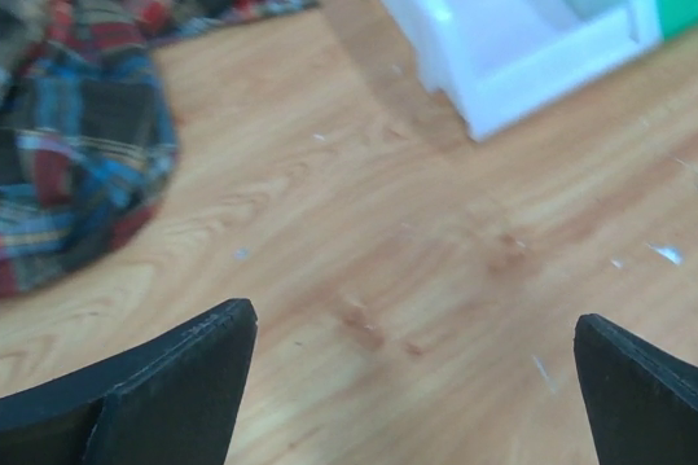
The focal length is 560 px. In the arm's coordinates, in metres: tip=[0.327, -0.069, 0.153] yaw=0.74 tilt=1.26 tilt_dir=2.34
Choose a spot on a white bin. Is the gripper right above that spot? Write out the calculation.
White bin: at (521, 9)
Going straight down, the gripper lands at: (442, 392)
Offset right in the picture ≈ 0.049 m
Offset up in the picture ≈ 0.235 m
Picture right, in the arm's axes = (cos(yaw), sin(yaw)) = (cos(0.74), sin(0.74)) = (0.738, 0.674)
Picture up, in the arm's axes = (-sin(yaw), cos(yaw)) = (-0.674, 0.738)
Move = offset right × picture right + offset up × picture up = 0.049 × (0.738, 0.674) + 0.235 × (-0.674, 0.738) = (-0.122, 0.206) m
Goal = tip + move = (0.327, -0.069) + (-0.122, 0.206) = (0.205, 0.137) m
Length of the move = √((-0.122)² + 0.206²) = 0.239 m
Lined up (within 0.02 m)? 0.239 ≥ 0.02, so no
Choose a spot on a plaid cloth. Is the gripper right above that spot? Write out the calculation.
Plaid cloth: at (18, 136)
Going straight down, the gripper lands at: (442, 392)
Offset right in the picture ≈ -0.235 m
Offset up in the picture ≈ 0.130 m
Picture right, in the arm's axes = (cos(yaw), sin(yaw)) = (cos(0.74), sin(0.74)) = (0.738, 0.674)
Picture up, in the arm's axes = (-sin(yaw), cos(yaw)) = (-0.674, 0.738)
Move = offset right × picture right + offset up × picture up = -0.235 × (0.738, 0.674) + 0.130 × (-0.674, 0.738) = (-0.261, -0.062) m
Goal = tip + move = (0.327, -0.069) + (-0.261, -0.062) = (0.066, -0.131) m
Length of the move = √((-0.261)² + (-0.062)²) = 0.268 m
Lined up (within 0.02 m)? 0.268 ≥ 0.02, so no
